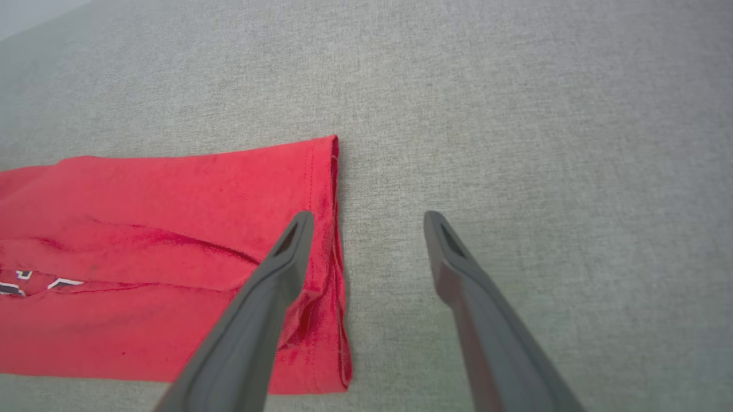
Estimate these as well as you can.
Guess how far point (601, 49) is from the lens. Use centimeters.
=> 16.8 cm
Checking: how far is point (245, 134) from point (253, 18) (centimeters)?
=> 11.9 cm
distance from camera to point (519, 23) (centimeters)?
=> 18.3 cm
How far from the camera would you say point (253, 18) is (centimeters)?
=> 23.5 cm
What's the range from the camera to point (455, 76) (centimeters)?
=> 17.7 cm
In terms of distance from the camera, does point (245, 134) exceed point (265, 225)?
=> yes
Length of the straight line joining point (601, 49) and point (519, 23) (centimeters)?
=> 5.2 cm
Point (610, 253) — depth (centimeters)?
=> 13.6 cm
